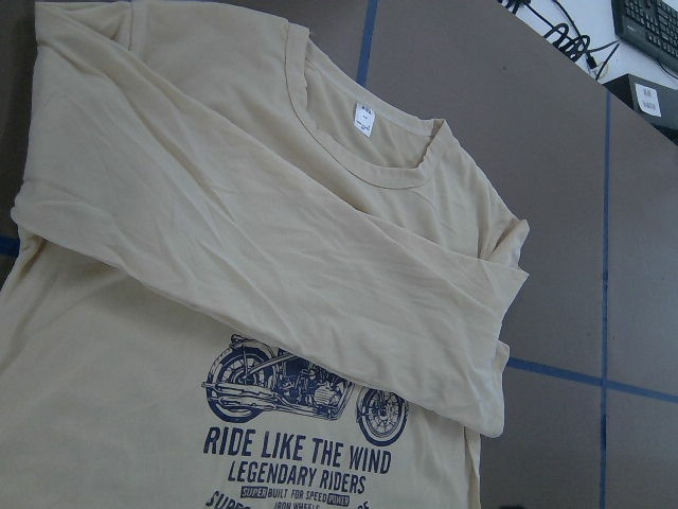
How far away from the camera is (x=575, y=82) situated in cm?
64.1

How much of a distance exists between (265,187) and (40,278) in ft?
0.509

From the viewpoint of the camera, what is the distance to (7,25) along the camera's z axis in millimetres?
284

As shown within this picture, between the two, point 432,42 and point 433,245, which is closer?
point 433,245

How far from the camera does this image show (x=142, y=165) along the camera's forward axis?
31.4 cm

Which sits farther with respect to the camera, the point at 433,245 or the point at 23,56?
the point at 433,245

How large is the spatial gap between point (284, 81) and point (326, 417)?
0.259 metres

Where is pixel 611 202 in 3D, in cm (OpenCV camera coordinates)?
(36.0, -7.3, 65.2)

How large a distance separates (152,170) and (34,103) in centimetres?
7.3

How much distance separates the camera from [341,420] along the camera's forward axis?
1.219 feet

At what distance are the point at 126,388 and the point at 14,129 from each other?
0.531 feet

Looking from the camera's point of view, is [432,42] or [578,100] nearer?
[432,42]

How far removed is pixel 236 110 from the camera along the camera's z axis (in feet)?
1.181

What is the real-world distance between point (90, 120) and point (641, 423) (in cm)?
68.7

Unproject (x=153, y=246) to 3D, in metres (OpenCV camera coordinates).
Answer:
(-0.116, -0.007, 0.307)

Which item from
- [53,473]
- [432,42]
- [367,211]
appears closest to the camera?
[53,473]

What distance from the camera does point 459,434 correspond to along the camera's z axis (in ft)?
1.436

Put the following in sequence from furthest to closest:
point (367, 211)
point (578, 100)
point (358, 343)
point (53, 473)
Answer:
point (578, 100), point (367, 211), point (358, 343), point (53, 473)

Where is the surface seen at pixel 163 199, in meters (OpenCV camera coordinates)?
(-0.113, -0.037, 0.318)

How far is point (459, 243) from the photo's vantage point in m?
0.472

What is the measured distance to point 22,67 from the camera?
28.6cm

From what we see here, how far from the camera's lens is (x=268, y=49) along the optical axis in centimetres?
38.1

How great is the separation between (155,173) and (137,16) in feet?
0.354
